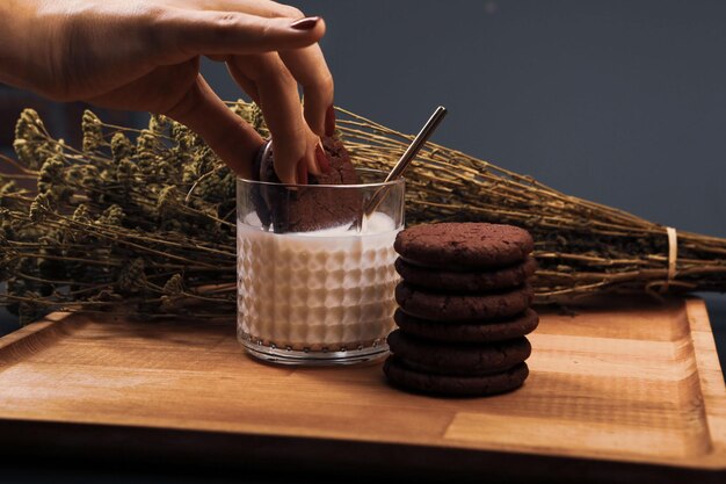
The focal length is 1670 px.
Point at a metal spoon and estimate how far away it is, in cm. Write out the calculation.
Position in the image: (406, 158)
Endpoints: (363, 216), (444, 108)
Apparent size = √((444 - 363)² + (216 - 108)²) = 135 px
True size ≈ 6.8 cm
Depth = focal length × true size / apparent size = 1670 × 6.8 / 135 = 84.1 cm
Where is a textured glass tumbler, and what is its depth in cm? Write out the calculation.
Position in the image: (318, 269)
Endpoints: (299, 362), (334, 186)
Apparent size = √((334 - 299)² + (362 - 186)²) = 179 px
True size ≈ 9.0 cm
Depth = focal length × true size / apparent size = 1670 × 9.0 / 179 = 84.0 cm
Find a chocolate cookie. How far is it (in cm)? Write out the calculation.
Position in the image: (469, 327)
Endpoints: (400, 327), (536, 326)
Apparent size = √((536 - 400)² + (327 - 326)²) = 136 px
True size ≈ 6.3 cm
Depth = focal length × true size / apparent size = 1670 × 6.3 / 136 = 77.4 cm
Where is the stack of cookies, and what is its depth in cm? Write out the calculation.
Position in the image: (462, 309)
Endpoints: (449, 394), (476, 223)
Apparent size = √((476 - 449)² + (394 - 223)²) = 173 px
True size ≈ 8.1 cm
Depth = focal length × true size / apparent size = 1670 × 8.1 / 173 = 78.2 cm
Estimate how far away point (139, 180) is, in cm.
95.3
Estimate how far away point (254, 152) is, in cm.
87.2
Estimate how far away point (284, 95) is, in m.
0.83
